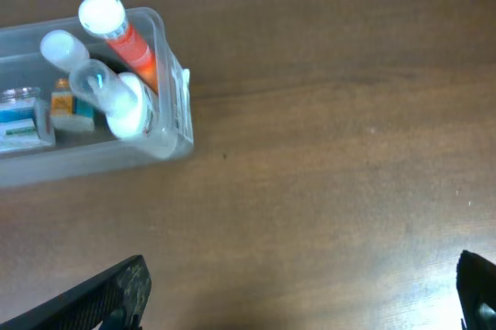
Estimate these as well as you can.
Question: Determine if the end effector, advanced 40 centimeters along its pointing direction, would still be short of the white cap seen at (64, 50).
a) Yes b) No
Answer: b)

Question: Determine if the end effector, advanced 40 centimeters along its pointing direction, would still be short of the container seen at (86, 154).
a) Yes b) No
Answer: b)

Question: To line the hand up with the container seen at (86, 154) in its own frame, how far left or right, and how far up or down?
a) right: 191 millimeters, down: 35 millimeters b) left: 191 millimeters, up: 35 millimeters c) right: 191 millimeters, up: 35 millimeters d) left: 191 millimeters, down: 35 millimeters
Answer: d)

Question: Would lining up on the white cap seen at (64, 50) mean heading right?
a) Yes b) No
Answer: b)

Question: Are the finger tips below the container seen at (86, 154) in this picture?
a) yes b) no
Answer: a)

